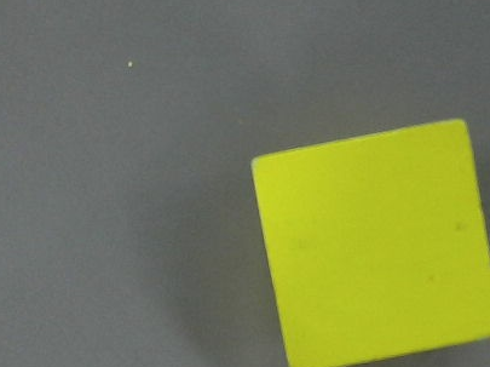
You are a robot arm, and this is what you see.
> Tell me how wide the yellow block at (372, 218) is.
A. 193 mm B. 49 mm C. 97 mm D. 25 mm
B. 49 mm
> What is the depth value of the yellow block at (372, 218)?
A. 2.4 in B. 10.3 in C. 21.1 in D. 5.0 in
D. 5.0 in
